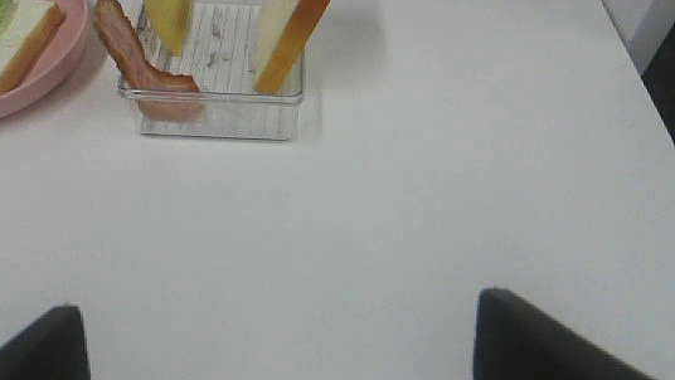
> I'm the arm. In my wrist camera, how far is the bacon strip seen at [111, 23] above or below where I'm pointing? Measure in millimeters. A rough figure will do. Spell it out.
sixteen millimetres up
> left or right of the gripper, the bacon strip seen at [111, 23]?
left
> Is the gripper going to be short of the bacon strip seen at [111, 23] even after moving 100 millimetres in the direction it points?
yes
